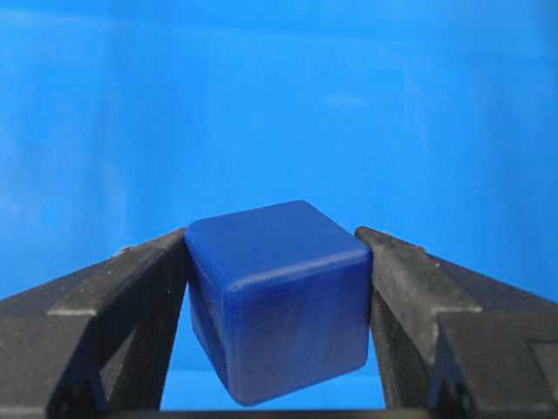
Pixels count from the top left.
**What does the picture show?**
A dark two-fingered gripper holds a blue block in front of a bright blue surface.

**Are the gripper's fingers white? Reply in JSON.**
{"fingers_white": false, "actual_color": "black"}

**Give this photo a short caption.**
Blue block between gripper fingers

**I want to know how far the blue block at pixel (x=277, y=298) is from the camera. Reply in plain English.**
The z-distance from the camera to the blue block at pixel (x=277, y=298) is 13.0 cm.

